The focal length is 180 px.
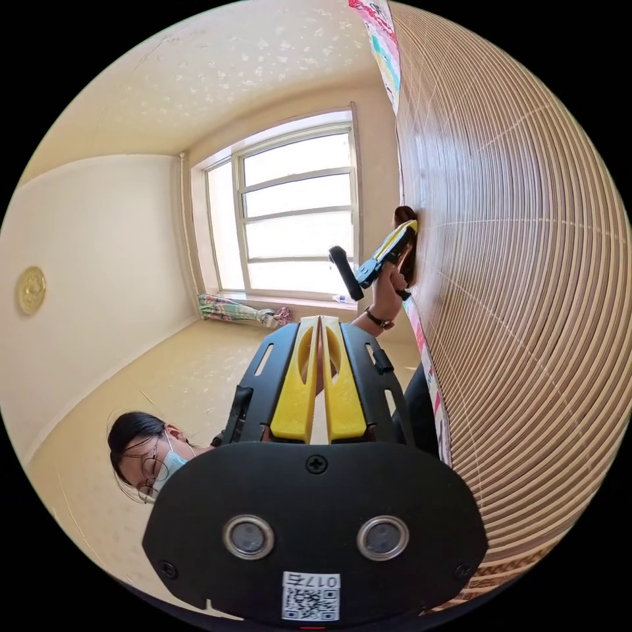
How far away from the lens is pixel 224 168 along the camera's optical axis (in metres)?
1.73

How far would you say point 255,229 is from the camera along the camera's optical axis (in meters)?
2.01

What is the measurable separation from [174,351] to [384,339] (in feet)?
8.02

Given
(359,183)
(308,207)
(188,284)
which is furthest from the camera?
(188,284)

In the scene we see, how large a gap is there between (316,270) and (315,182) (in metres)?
0.94

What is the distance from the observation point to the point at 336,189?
149.8 centimetres

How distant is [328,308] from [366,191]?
1.17 m

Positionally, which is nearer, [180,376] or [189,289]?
[180,376]

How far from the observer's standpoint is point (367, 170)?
3.736 feet

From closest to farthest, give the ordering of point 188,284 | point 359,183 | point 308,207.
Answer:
1. point 359,183
2. point 308,207
3. point 188,284

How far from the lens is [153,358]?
1.74 m

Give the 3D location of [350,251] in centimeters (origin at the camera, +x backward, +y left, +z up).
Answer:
(-171.3, -37.7, 71.2)

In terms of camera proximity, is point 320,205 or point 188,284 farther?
point 188,284

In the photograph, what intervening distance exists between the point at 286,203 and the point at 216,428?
2.17 metres

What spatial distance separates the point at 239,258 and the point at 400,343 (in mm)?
2196

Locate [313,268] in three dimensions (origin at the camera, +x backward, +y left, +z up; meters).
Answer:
(-1.988, -0.005, 0.610)

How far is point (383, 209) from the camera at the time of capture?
125.8cm

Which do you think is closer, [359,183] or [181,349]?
[359,183]

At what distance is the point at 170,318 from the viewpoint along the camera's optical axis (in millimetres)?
2196

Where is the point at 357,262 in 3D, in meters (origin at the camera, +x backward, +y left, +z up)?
(-1.552, -0.398, 0.540)

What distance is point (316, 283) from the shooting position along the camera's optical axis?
2.06m

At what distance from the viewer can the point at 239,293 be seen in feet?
8.18

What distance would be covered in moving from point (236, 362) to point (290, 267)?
1215 millimetres
